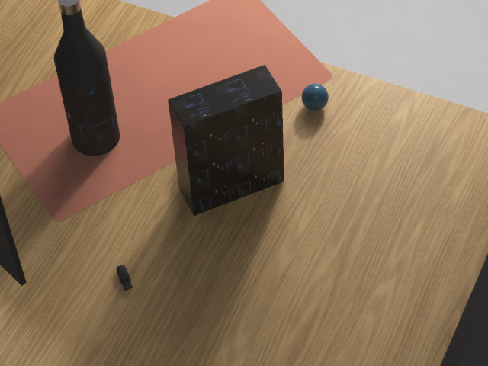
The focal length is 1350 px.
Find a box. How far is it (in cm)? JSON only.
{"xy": [228, 139], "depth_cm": 191.1}
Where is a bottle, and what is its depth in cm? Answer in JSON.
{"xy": [85, 85], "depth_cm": 196.3}
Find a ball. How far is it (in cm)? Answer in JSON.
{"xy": [315, 97], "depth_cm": 209.8}
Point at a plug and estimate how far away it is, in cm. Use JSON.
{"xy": [123, 277], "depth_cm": 193.7}
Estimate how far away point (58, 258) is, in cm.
197.5
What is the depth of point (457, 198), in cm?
201.3
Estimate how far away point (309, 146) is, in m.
2.09
